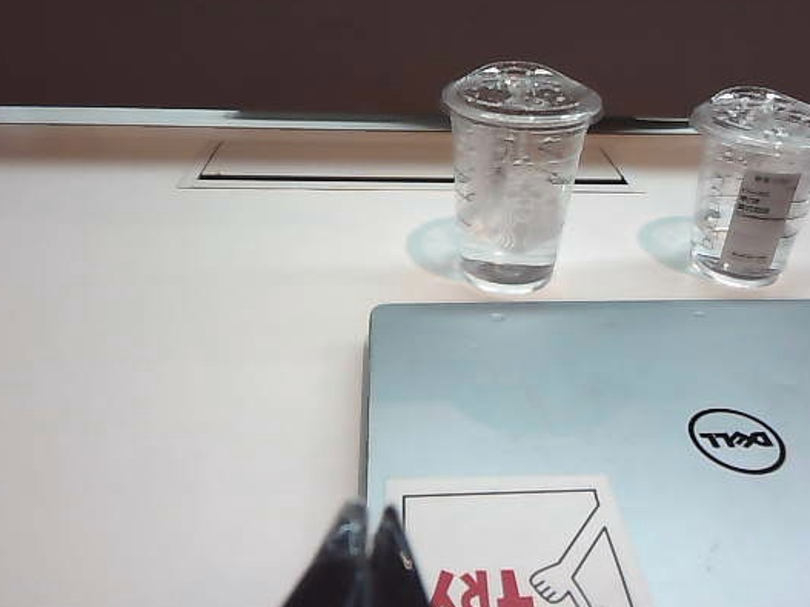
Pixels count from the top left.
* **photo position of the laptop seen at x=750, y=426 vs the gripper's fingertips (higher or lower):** higher
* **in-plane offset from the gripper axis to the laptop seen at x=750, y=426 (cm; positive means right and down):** [14.8, 14.5]
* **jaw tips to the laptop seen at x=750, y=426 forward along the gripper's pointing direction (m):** 0.177
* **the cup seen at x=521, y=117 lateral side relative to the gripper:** right
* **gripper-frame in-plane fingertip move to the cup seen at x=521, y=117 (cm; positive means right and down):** [5.2, 4.4]
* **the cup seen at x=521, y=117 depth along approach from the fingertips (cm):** 31.2
